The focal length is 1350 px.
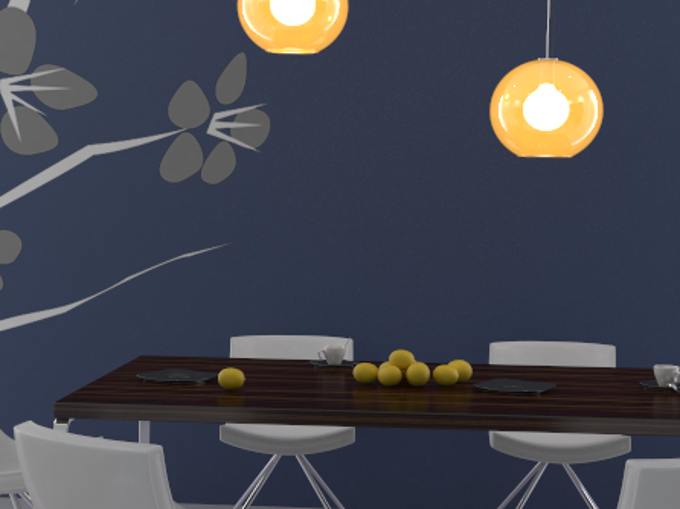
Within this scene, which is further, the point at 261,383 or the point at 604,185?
the point at 604,185

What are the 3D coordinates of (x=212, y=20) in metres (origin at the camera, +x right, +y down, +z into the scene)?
(-0.56, -1.02, 5.92)

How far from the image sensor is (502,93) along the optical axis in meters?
4.24

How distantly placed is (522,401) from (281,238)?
6.91 feet

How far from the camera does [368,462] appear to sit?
19.6 ft

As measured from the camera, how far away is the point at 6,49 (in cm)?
600

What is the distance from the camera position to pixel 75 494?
3.25 meters

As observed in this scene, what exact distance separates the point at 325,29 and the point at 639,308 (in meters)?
2.26

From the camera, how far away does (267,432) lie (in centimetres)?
529

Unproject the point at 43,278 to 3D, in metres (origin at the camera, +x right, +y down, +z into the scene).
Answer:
(-1.32, 0.11, 6.03)

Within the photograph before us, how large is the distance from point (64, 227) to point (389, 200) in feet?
4.76

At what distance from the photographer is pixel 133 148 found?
5.97m

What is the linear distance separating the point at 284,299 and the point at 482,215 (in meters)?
0.94

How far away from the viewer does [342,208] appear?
19.4 ft

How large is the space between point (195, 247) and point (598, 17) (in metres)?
2.01

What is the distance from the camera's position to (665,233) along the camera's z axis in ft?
19.1

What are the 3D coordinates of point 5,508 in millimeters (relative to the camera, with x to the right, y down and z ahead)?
(-1460, 1107, 5894)

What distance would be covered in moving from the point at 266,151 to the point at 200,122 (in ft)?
1.04

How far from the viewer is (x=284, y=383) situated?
437 cm

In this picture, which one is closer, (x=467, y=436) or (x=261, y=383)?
(x=261, y=383)

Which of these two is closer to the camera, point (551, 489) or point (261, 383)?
point (261, 383)
